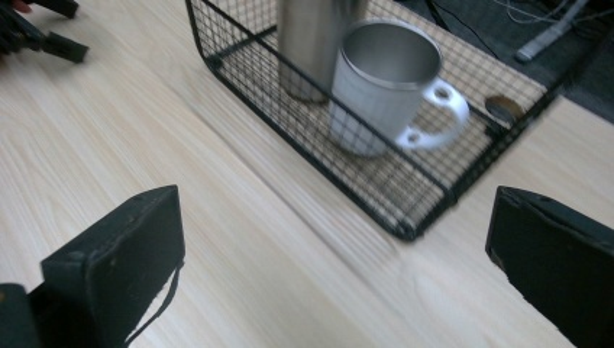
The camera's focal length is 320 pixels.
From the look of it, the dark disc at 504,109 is 39.4 cm from the camera.
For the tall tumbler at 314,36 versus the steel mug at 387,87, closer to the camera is the steel mug.
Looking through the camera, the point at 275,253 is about 27.7 cm away.
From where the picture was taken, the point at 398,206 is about 30.6 cm away.
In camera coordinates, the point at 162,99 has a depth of 36.1 cm.
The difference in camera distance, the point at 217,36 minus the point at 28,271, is 16.5 cm.
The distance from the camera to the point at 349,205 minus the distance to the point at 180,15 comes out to -13.9 cm.
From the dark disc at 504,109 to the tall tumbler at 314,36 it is 26.8 cm.
